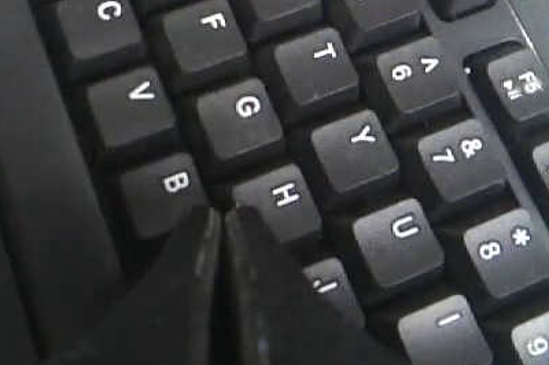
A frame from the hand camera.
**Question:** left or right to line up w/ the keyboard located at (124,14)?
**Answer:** Left, as far as I can tell.

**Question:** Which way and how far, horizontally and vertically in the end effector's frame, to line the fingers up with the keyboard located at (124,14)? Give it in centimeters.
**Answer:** It's 2 centimeters left and 4 centimeters up in the gripper's frame.

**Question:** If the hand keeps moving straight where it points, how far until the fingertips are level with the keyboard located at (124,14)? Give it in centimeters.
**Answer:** Something like 3 centimeters.

